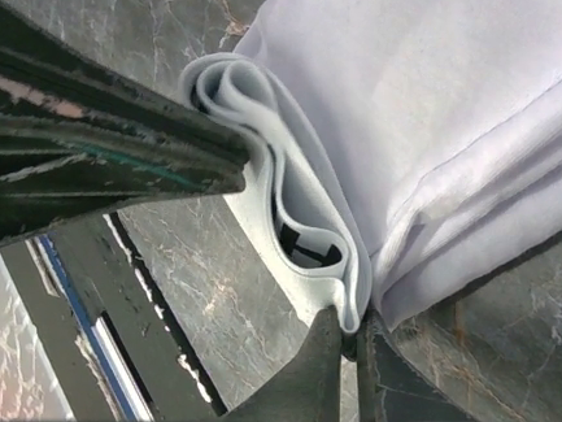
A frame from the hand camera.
required lateral move for the white cloth located at x=508, y=73: Right
